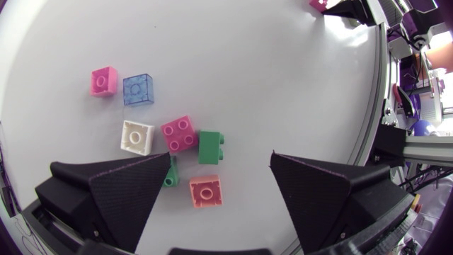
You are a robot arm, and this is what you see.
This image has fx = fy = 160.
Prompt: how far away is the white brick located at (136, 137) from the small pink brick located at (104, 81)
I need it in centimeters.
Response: It comes to 7.8 centimeters.

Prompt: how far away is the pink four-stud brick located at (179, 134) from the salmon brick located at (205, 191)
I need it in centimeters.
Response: It comes to 6.6 centimeters.

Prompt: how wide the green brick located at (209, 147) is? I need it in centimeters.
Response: The green brick located at (209, 147): about 2.0 centimeters.

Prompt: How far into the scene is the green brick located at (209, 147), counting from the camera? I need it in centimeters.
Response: Around 14.6 centimeters.

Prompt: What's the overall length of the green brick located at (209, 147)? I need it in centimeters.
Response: It's about 3.1 centimeters long.

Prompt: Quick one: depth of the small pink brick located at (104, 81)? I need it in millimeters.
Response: The small pink brick located at (104, 81) sits about 150 millimeters away.

